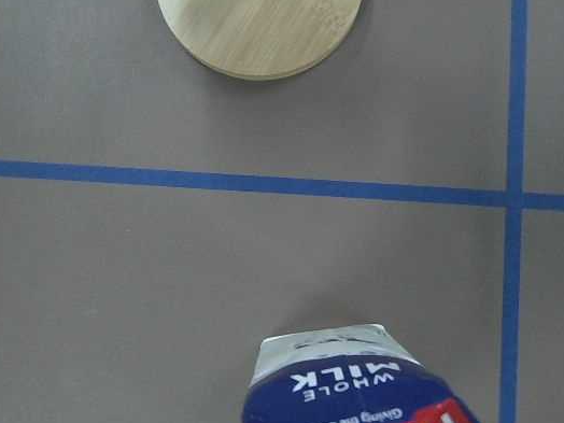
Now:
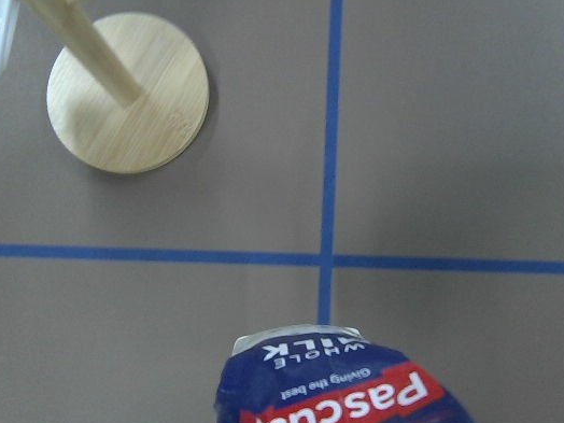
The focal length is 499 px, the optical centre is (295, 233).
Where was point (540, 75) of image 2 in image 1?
out of view
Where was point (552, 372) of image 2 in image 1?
out of view
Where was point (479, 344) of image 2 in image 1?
out of view
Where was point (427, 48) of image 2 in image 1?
out of view
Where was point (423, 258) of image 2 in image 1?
out of view
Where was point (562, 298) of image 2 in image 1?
out of view
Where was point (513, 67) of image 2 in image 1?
out of view
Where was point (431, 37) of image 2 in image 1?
out of view
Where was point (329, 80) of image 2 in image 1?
out of view
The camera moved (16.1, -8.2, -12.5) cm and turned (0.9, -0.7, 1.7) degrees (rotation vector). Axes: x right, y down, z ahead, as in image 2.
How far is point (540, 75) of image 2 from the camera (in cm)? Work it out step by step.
In image 1: out of view, so can't triangulate
Depth by eye ≈ 43.7 cm
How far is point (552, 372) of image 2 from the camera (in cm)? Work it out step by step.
In image 1: out of view, so can't triangulate
Depth by eye ≈ 41.2 cm
